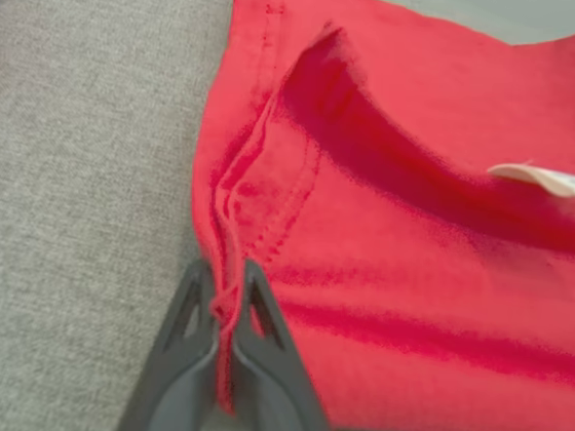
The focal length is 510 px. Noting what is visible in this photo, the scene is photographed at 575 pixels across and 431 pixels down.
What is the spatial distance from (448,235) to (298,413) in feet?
0.330

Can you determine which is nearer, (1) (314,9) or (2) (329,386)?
(2) (329,386)

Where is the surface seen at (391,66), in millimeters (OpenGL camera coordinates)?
(42, 62, -218)

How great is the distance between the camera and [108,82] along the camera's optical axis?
16.0 centimetres

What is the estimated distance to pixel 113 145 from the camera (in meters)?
0.142

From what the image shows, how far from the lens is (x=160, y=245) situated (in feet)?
0.410

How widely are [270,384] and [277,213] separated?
2.71 inches

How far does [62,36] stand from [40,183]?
0.071 meters

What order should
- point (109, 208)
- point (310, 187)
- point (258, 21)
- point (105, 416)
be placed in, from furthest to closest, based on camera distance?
point (258, 21) > point (310, 187) > point (109, 208) > point (105, 416)

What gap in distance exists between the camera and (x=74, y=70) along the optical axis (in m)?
0.158

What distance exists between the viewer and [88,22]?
0.584 feet

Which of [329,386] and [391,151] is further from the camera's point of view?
[391,151]

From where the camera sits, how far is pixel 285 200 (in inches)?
5.53

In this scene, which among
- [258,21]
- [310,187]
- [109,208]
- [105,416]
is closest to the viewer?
[105,416]

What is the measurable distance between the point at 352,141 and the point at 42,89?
97mm

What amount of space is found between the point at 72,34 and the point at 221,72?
57 mm

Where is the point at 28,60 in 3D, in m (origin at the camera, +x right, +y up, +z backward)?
(-0.084, 0.051, -0.154)

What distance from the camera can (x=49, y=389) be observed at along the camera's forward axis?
0.309 feet

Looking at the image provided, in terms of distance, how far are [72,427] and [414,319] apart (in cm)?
8.2

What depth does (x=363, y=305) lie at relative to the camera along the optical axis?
12.5 cm

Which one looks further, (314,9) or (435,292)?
(314,9)

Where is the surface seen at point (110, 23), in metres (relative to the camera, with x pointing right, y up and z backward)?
(-0.066, 0.072, -0.182)

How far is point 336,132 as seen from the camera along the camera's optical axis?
0.160m
